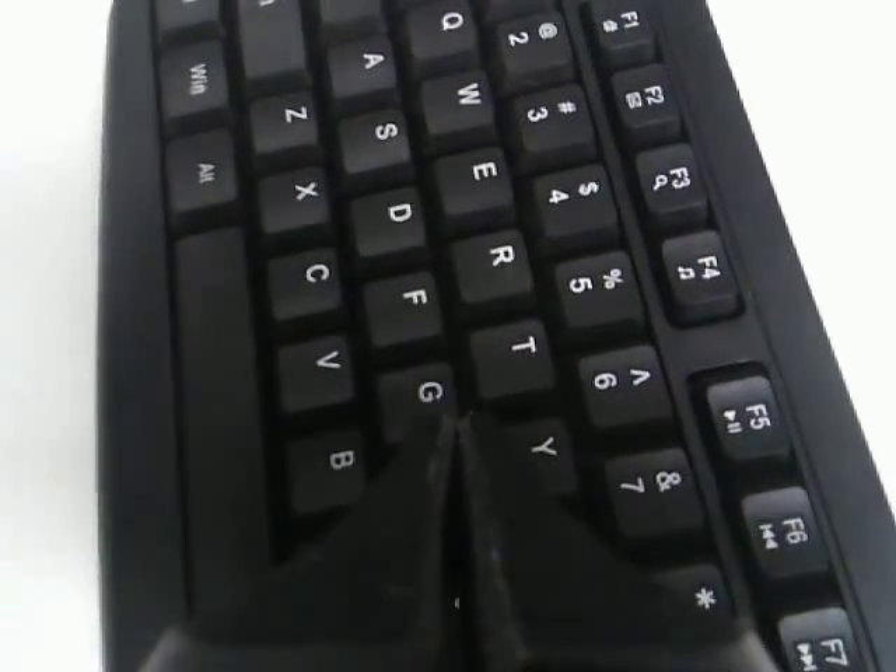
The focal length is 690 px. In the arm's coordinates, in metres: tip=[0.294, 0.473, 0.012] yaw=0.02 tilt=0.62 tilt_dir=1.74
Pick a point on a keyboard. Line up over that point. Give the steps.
Keyboard: at (387, 213)
Spot straight below the gripper: (457, 501)
Error right in the picture ≈ -0.015 m
Error up in the picture ≈ 0.056 m
Picture right, in the arm's axes = (cos(yaw), sin(yaw)) = (cos(0.02), sin(0.02)) = (1.000, 0.020)
Picture up, in the arm's axes = (-sin(yaw), cos(yaw)) = (-0.020, 1.000)
Move = error right × picture right + error up × picture up = -0.015 × (1.000, 0.020) + 0.056 × (-0.020, 1.000) = (-0.016, 0.056) m
Target = tip + move = (0.294, 0.473) + (-0.016, 0.056) = (0.278, 0.529) m
Distance to move = √((-0.016)² + 0.056²) = 0.058 m
Already lined up (within 0.02 m)? 0.058 ≥ 0.02, so no
